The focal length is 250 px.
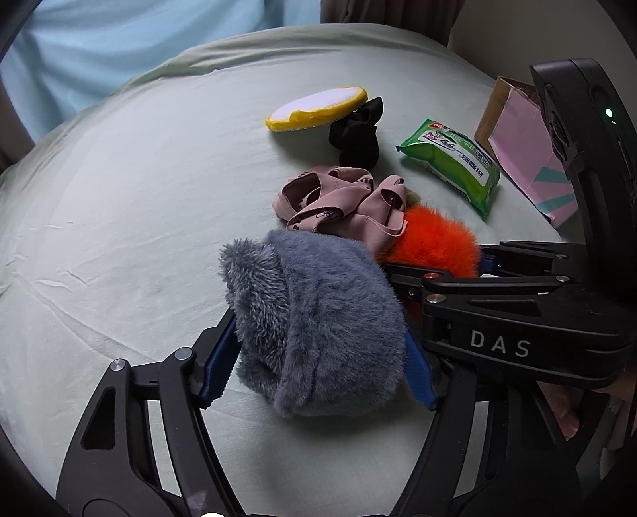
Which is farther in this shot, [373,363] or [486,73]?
[486,73]

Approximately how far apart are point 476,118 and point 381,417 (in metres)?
0.411

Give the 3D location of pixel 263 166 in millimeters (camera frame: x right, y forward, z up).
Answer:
(-47, 202, 71)

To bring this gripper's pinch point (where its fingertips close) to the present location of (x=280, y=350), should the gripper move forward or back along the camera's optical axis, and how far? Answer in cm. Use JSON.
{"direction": "back", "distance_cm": 5.1}

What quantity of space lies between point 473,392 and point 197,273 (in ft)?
0.531

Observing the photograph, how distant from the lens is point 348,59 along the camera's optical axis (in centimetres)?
37.5

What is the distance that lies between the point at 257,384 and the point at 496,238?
0.697 ft

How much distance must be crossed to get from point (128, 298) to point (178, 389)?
12.1cm

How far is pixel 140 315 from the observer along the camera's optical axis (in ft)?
0.427

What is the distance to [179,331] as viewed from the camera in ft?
0.421

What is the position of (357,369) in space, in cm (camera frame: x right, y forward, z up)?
(1.3, 7.5, -4.1)

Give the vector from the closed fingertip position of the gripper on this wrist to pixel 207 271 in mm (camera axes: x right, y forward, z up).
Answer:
(-73, 21, 20)

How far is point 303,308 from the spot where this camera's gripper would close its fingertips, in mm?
52

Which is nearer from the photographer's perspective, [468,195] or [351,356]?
[351,356]

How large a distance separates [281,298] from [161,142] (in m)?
0.263

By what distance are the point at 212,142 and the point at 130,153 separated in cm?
11.9

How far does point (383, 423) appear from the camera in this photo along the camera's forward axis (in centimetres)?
10.6

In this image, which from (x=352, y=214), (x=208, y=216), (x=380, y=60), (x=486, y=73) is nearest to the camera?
(x=352, y=214)

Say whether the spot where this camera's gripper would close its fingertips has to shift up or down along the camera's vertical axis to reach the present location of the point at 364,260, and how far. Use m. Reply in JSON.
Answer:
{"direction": "up", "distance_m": 0.030}

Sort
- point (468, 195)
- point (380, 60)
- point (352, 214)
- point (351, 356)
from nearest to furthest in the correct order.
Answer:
point (351, 356), point (352, 214), point (468, 195), point (380, 60)

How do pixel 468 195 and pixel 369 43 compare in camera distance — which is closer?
pixel 468 195

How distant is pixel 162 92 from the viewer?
311mm

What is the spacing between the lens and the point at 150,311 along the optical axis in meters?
0.132

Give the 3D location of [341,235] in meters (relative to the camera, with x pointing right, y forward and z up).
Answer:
(0.012, 0.124, 0.007)

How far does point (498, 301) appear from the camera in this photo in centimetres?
6.2

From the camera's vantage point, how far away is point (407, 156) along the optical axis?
0.708 feet

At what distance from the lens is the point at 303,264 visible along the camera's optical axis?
0.088m
